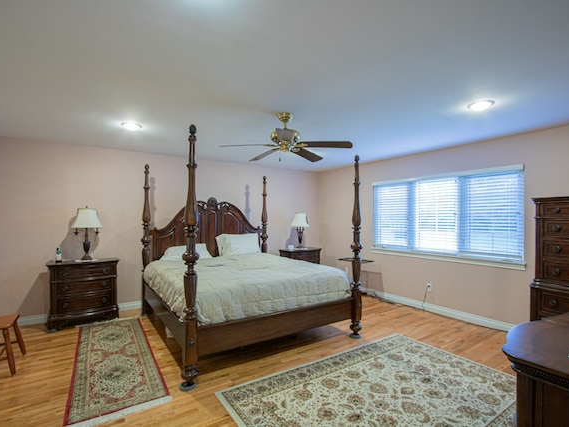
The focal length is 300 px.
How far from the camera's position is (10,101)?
259 centimetres

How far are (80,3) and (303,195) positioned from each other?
526cm

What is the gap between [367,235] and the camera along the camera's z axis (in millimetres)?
5551

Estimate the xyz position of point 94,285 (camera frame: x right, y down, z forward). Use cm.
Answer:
(-253, 96, 389)

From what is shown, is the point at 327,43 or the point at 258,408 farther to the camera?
the point at 258,408

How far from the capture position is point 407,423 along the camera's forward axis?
207cm

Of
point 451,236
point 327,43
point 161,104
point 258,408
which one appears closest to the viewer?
point 327,43

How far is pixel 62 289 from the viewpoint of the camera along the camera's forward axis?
3669 millimetres

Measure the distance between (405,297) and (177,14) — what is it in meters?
4.85

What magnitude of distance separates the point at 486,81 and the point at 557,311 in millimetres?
2149

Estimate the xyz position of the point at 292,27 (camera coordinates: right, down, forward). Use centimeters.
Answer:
(4, -101, 161)

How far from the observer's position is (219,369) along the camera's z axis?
9.14 feet

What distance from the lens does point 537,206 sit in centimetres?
294

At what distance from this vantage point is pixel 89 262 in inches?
150

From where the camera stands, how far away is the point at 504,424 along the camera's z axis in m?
2.06

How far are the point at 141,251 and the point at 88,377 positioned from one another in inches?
88.6

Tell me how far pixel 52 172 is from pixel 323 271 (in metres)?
3.89

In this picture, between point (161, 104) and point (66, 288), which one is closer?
point (161, 104)

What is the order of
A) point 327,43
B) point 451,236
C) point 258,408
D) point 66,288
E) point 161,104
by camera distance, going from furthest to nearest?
point 451,236, point 66,288, point 161,104, point 258,408, point 327,43

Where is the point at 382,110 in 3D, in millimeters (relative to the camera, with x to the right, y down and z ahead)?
(937, -988, 2863)

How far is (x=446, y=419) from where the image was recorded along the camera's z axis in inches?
83.2

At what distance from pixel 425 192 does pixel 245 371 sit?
12.2 ft
